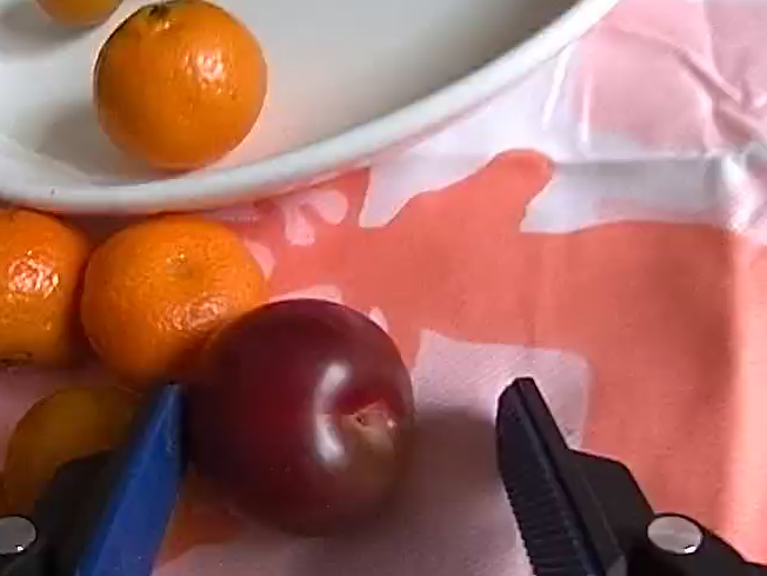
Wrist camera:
| the dark fruit located at x=298, y=398 width (inches) | 1.4 |
| the white plate depth (inches) | 7.4 |
| depth of the dark fruit located at x=298, y=398 (inches) | 4.2 |
| dist the white plate located at x=402, y=5 to the dark fruit located at x=298, y=398 (inches) | 4.7 |
